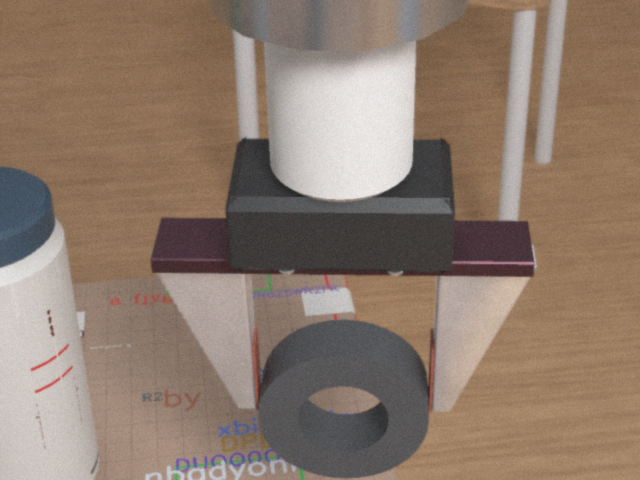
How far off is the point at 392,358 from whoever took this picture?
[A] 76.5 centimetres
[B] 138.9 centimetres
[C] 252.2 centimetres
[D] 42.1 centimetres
D
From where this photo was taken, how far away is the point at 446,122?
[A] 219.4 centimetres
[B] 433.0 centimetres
A
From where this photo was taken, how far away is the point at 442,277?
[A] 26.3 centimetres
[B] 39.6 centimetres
B
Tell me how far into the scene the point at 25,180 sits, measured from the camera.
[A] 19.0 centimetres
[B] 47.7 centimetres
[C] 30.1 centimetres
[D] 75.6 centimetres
B
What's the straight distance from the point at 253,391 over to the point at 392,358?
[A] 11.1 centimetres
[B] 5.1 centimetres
B
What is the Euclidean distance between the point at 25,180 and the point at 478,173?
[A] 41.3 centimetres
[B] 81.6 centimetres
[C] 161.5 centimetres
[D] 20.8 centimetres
C
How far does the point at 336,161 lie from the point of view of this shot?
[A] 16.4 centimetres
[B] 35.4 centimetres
B
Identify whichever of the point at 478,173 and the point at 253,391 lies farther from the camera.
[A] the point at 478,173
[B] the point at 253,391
A
